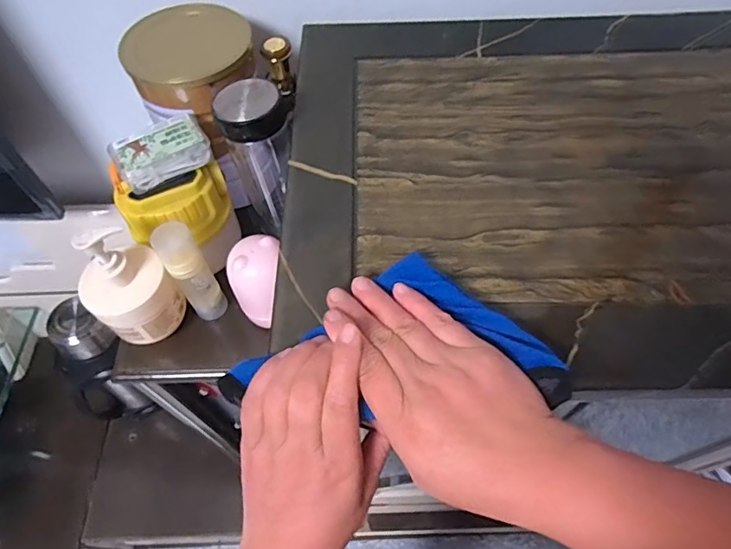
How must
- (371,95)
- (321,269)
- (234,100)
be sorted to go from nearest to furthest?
(321,269) < (234,100) < (371,95)

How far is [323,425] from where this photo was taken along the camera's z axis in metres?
0.297

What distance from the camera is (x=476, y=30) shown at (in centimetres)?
54.1

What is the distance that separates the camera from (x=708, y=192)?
0.415 meters

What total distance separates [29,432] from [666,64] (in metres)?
1.628

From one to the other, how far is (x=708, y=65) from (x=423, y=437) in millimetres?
494

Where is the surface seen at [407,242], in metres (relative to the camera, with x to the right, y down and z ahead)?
(0.034, -0.026, 0.394)

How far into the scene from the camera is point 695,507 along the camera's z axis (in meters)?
0.270

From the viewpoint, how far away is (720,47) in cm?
51.4

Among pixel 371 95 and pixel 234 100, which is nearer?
pixel 234 100

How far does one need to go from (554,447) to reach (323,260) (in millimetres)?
207

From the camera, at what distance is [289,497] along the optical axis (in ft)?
1.004

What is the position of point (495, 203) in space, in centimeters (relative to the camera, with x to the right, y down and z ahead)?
(11.0, -6.0, 41.3)

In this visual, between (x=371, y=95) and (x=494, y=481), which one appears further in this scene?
(x=371, y=95)

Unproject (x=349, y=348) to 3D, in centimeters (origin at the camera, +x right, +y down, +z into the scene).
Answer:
(-1.0, 4.6, 30.0)

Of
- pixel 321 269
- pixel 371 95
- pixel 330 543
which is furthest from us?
pixel 371 95

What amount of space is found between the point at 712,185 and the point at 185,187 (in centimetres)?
47.2

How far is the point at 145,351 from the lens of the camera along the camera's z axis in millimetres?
523

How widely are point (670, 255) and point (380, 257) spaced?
0.229 m

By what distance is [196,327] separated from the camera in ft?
1.787

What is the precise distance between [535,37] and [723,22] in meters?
0.206

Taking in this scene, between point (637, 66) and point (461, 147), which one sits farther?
point (637, 66)

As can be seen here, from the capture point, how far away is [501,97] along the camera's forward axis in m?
0.483
